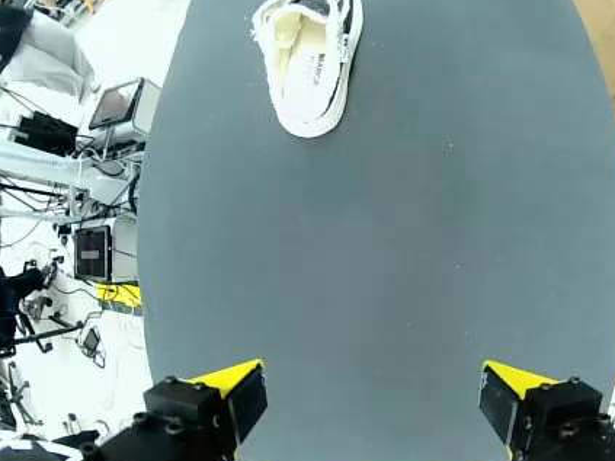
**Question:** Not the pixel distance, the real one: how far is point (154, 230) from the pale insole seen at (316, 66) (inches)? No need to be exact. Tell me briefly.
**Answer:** Somewhere around 12 inches.

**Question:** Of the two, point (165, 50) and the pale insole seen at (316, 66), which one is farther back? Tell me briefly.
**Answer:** Point (165, 50) is further away.

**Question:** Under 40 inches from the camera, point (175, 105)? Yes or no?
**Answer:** yes

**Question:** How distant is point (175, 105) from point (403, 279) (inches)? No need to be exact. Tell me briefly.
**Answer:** Looks like 16 inches.

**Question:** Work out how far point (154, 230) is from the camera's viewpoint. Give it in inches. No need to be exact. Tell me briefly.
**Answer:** 15 inches or so.

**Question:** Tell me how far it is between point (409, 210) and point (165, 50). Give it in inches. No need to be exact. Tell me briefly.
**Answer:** Estimated: 71 inches.

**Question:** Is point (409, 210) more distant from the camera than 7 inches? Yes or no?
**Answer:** yes

